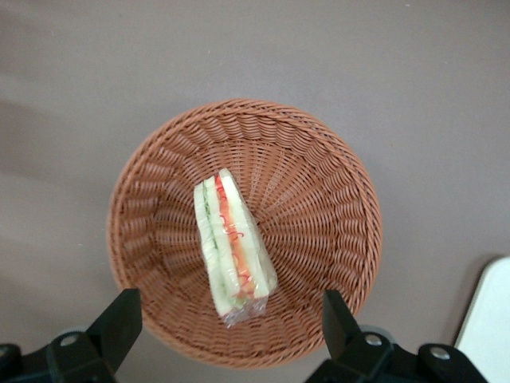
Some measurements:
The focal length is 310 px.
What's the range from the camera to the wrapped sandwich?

27.1 cm

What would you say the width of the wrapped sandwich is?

5.7 cm

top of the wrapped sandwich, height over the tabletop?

12.2 cm

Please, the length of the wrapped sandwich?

14.9 cm

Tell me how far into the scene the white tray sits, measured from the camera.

38.9 cm

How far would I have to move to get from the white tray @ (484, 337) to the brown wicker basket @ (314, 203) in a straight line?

27.7 cm

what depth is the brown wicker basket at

36.9 cm

